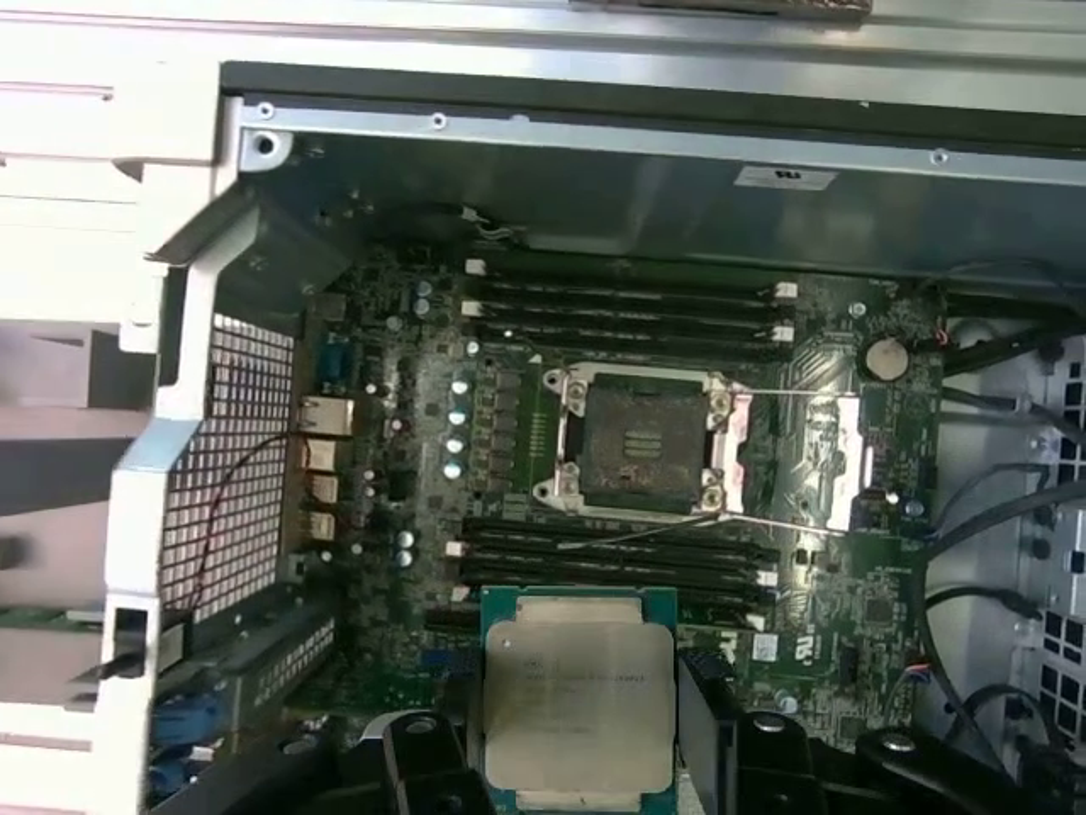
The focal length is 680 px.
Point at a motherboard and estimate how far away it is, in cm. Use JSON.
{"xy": [710, 432], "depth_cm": 33.1}
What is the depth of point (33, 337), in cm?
32.6
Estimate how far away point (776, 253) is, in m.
0.313
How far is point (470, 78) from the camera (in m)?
0.187
